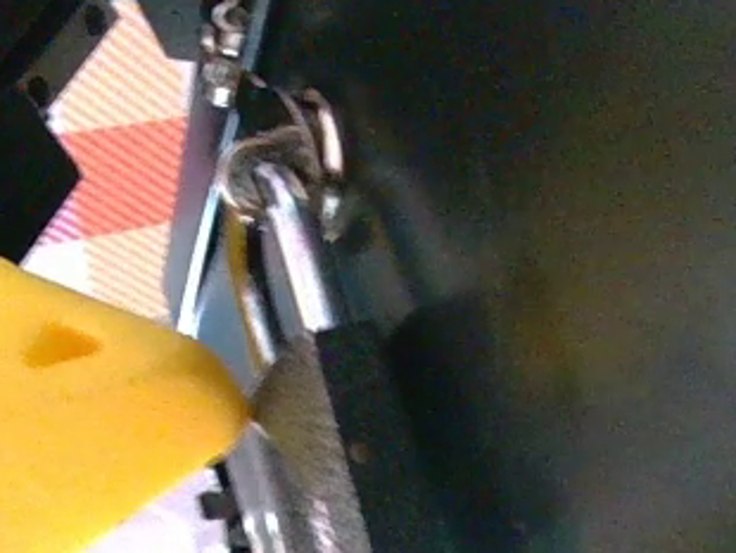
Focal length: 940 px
(1) What's the distance to the surface at <661, 516> from the camera position in cm? Answer in JSON.
Solution: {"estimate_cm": 6.5}
(2) I'd like to know which is nearer the camera: the surface at <229, 539> or the padlock at <352, 475>. Answer in JSON.
Solution: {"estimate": "padlock at <352, 475>"}
(3) Please determine how far apart the padlock at <352, 475> and the surface at <229, 539> are. (Unit: cm) Answer in JSON.
Solution: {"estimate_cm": 35.8}
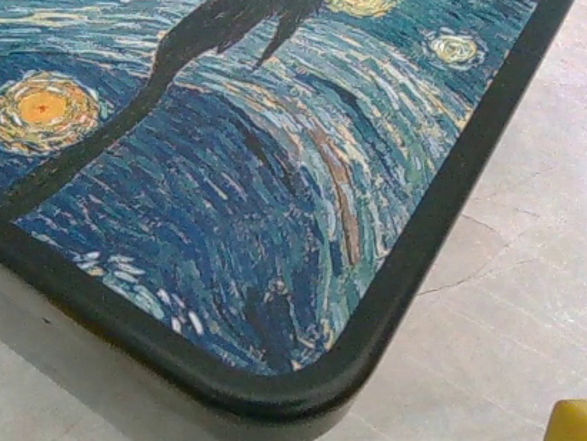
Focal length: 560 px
(4) What's the distance to the surface at <39, 54> from the camera position in cm? Answer in JSON.
Solution: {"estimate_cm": 8.9}
(5) I'd like to know which is nearer the camera: the tin at <237, 133> or the surface at <406, 378>. Answer in JSON.
Solution: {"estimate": "tin at <237, 133>"}
(6) Please determine how far apart the tin at <237, 133> and the surface at <580, 56> are. (Unit: cm) Answer in JSON.
Solution: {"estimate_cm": 21.7}
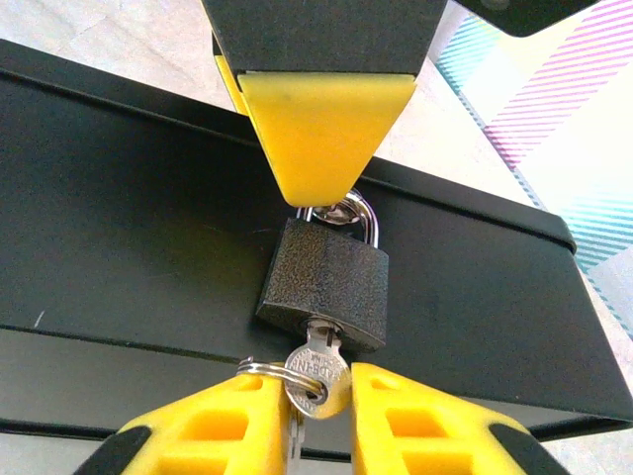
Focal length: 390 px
(7) What's the distance to the padlock at <326, 282> from the camera position in cm? Answer in JSON.
Solution: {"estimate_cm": 9.3}
(8) I'd like to know which is nearer the camera: the surface at <127, 186> or the key at <318, 374>. Answer in JSON.
Solution: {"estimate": "key at <318, 374>"}
(9) Please determine how far apart the key at <318, 374> and the padlock at <326, 282> are. (Unit: cm) Answer in JSON.
Solution: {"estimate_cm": 2.1}
